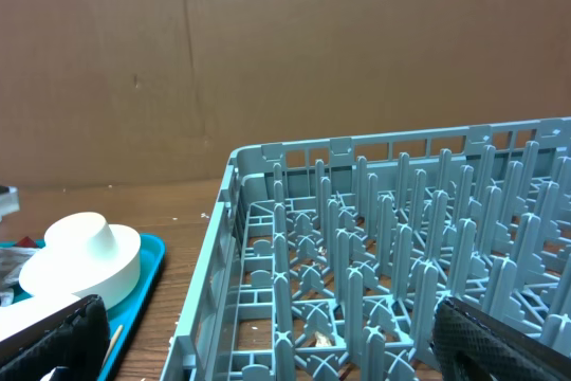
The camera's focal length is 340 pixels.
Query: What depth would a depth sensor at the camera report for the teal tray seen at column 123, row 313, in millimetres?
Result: 347 mm
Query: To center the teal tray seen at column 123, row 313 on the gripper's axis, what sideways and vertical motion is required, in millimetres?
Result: left: 150 mm; down: 188 mm
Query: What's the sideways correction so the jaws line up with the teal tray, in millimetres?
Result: left: 150 mm
